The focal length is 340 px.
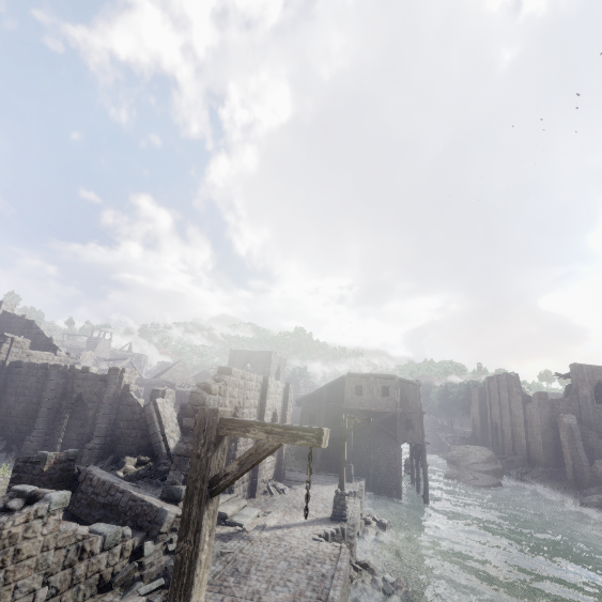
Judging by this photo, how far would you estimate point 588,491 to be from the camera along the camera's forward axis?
32.0 m

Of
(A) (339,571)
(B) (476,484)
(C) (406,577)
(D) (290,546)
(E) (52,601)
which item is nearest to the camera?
(E) (52,601)

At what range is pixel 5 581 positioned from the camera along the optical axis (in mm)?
6284

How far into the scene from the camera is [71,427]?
2307 centimetres

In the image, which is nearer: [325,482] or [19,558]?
[19,558]

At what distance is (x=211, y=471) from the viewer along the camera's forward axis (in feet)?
12.1

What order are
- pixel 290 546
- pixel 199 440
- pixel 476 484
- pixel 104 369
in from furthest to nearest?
pixel 104 369
pixel 476 484
pixel 290 546
pixel 199 440

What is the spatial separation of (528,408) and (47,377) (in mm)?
54674

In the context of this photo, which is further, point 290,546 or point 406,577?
point 406,577

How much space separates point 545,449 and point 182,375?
160 ft

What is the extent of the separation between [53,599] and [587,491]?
43.1m

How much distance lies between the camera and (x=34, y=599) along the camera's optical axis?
6.78 m

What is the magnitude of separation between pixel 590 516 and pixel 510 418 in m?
25.6

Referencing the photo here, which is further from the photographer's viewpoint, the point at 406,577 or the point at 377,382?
the point at 377,382

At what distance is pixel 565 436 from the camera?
37.4 meters

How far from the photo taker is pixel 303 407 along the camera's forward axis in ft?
118

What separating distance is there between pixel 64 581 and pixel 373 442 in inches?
1068

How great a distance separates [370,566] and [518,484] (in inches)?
1360

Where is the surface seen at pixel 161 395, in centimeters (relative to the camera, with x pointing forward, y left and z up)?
(2724, 1101, -766)

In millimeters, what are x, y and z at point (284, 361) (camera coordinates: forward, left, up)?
(48295, 2219, -8954)

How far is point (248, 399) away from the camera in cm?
1849

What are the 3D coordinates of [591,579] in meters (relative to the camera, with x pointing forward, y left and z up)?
(16.88, -14.91, -14.35)

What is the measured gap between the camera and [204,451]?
378cm
